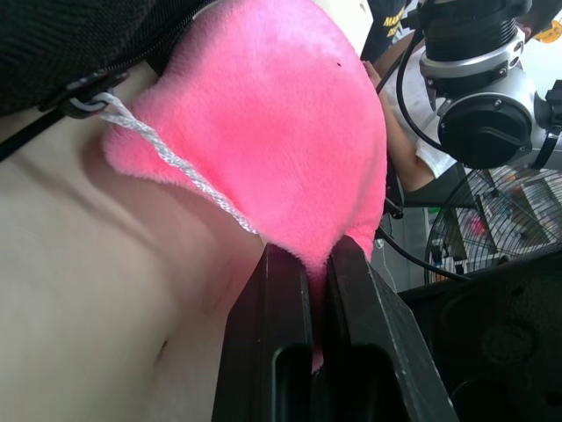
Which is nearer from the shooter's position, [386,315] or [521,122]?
[386,315]

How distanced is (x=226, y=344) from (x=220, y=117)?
50mm

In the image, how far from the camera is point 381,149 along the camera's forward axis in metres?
0.102

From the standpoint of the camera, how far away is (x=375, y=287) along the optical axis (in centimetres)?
6.8

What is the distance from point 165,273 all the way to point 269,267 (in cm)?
3.3

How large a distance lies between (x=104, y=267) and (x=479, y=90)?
274mm

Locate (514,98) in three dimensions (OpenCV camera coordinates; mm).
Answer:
(166, -79, 241)

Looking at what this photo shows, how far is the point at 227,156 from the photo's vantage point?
0.079 m

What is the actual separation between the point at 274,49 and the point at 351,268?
60mm

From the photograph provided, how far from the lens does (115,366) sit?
0.075 metres

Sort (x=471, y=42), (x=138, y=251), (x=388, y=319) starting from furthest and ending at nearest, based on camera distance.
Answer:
(x=471, y=42) > (x=138, y=251) > (x=388, y=319)

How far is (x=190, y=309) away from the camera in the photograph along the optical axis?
0.301 feet

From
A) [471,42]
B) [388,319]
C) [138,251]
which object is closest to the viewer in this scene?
[388,319]

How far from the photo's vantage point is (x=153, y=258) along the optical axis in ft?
0.285

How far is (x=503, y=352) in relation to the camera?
197 mm

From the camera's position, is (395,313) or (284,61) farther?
(284,61)

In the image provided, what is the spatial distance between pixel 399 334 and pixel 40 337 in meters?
0.068

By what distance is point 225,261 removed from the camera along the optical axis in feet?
0.341

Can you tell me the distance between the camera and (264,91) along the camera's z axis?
85 mm

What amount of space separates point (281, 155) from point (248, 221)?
0.68 inches

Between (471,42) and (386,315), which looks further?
(471,42)

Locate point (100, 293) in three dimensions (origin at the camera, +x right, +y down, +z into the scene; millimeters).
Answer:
(-40, 18, 77)

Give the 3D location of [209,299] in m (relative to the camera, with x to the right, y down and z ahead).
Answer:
(-0.019, 0.025, 0.097)
